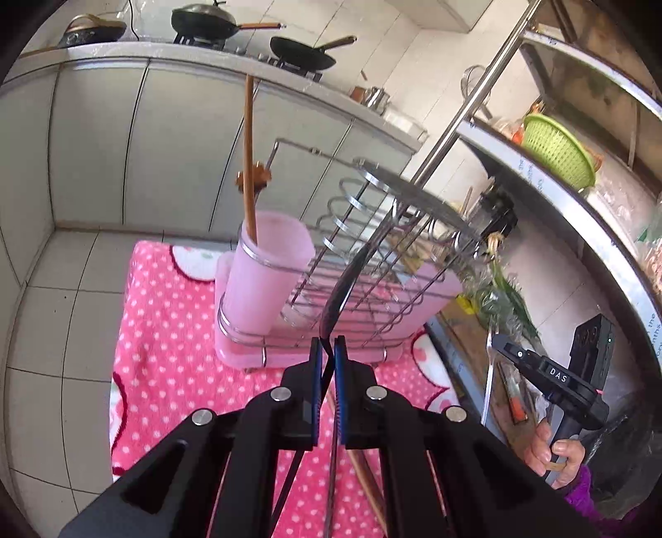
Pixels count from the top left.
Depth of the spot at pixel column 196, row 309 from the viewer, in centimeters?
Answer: 28.7 centimeters
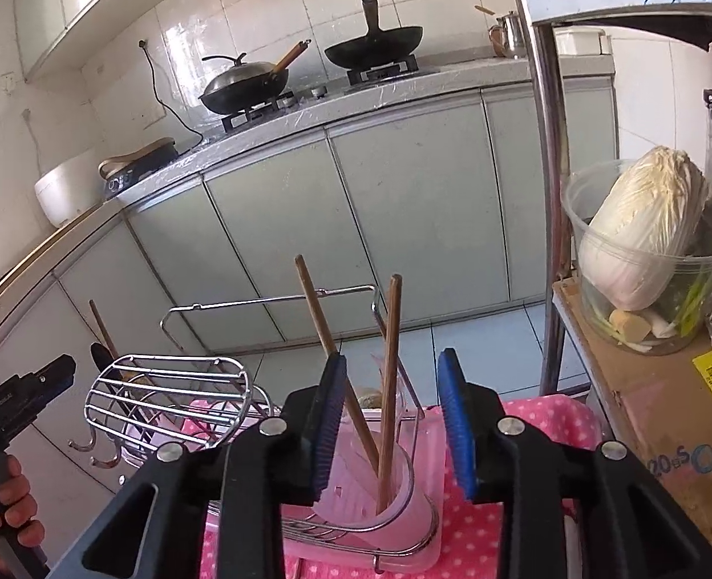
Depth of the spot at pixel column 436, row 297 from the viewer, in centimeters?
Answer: 109.1 centimeters
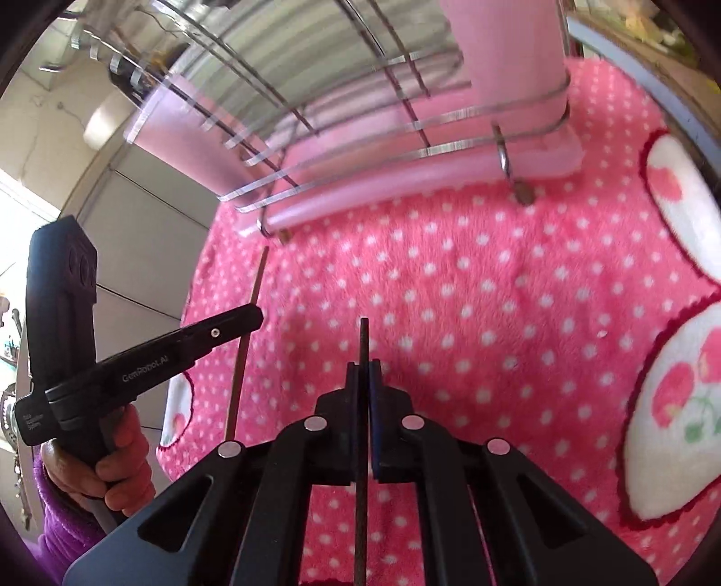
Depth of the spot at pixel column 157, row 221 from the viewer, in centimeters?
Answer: 71.8 centimeters
